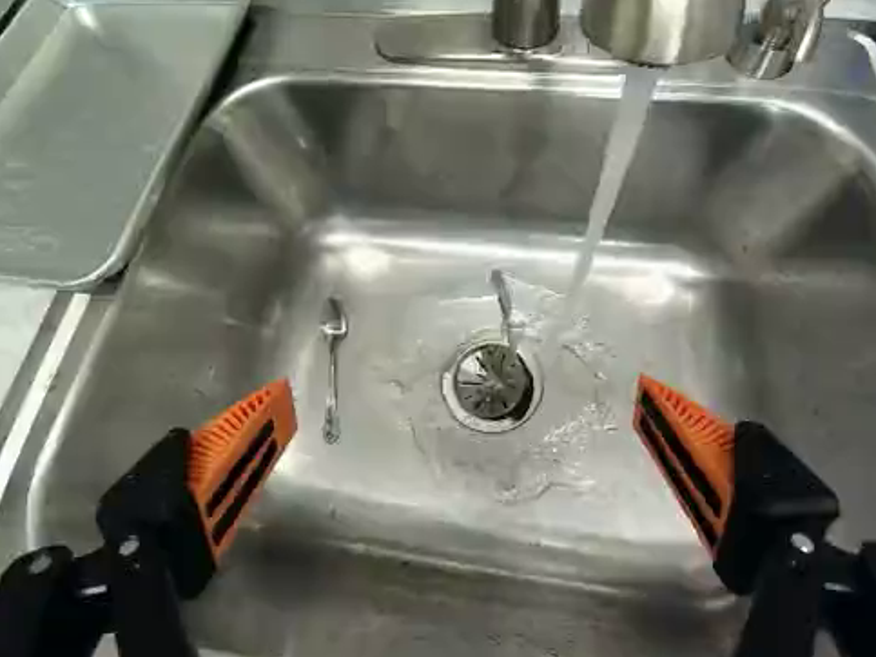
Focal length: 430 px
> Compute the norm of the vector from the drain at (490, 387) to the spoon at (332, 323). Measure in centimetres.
Measured point to point, the drain at (490, 387) and the spoon at (332, 323) are 20 cm apart.
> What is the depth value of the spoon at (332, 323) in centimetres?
The range from the camera to the spoon at (332, 323) is 50 cm.
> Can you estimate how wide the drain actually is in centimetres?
To fit around the drain, the fingers should spread 11 cm.
